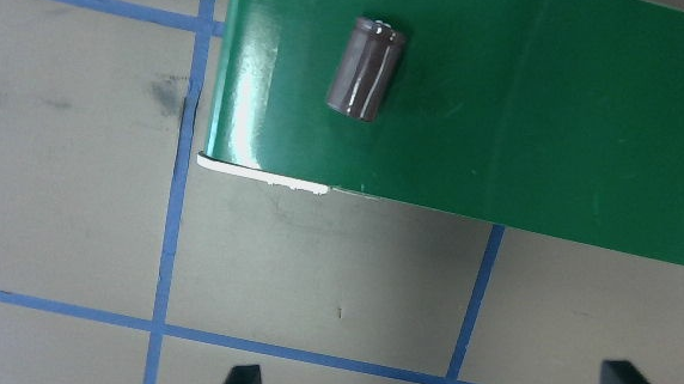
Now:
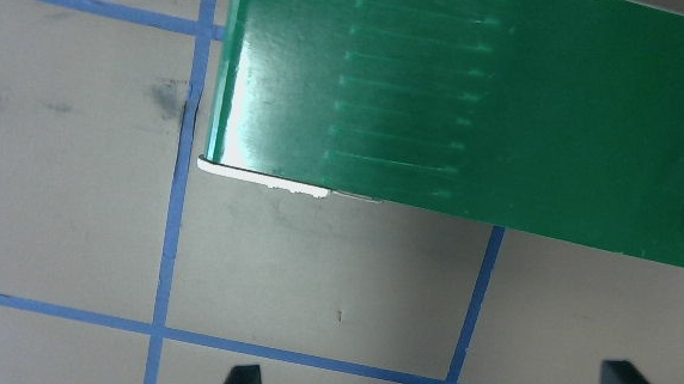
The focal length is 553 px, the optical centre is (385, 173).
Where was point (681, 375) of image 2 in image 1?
[681, 373]
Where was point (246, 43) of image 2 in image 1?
[246, 39]
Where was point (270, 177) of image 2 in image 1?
[270, 174]
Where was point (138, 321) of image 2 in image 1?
[137, 317]
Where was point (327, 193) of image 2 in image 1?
[327, 189]
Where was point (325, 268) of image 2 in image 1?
[325, 265]
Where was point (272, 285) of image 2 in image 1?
[271, 282]
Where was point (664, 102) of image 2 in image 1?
[665, 99]
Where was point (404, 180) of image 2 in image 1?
[404, 176]
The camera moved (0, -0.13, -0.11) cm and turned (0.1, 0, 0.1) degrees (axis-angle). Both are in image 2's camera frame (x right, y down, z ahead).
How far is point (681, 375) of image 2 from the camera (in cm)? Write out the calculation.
Match in image 1: (681, 373)
Lens distortion: small
Without the rotation = (681, 373) rotated by (-0.1, 0, -0.1) degrees = (682, 374)
Shift in x = 682 − 681 = 1 px, too small to triangulate
Estimated depth ≈ 46.5 cm
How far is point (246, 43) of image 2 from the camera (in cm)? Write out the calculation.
Match in image 1: (246, 39)
Lens distortion: small
Without the rotation = (246, 39) rotated by (-0.1, 0, -0.1) degrees = (246, 40)
Shift in y = 40 − 43 = -3 px, too small to triangulate
Estimated depth ≈ 31.7 cm
